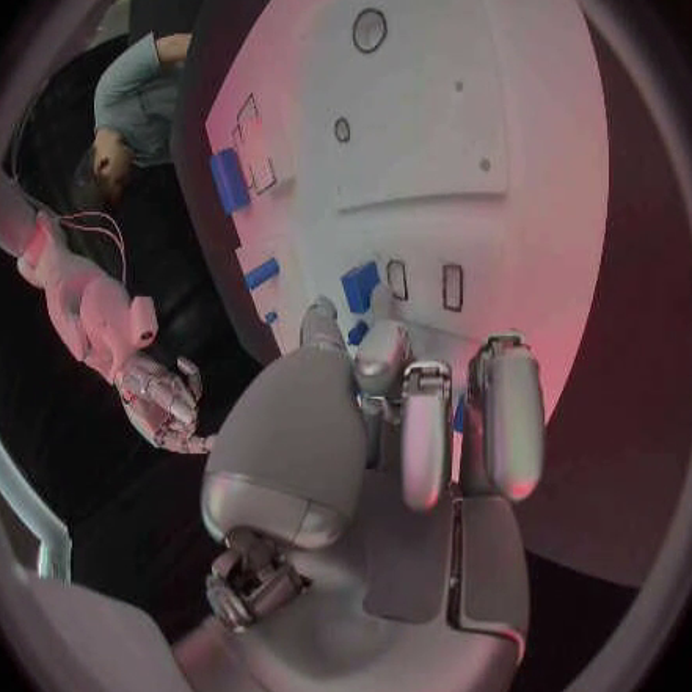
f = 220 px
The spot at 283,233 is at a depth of 206 millimeters.
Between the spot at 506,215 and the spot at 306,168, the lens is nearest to the spot at 506,215.
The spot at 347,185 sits 128 millimeters from the camera.
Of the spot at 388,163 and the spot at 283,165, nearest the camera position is the spot at 388,163.
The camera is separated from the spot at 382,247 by 140 millimeters.
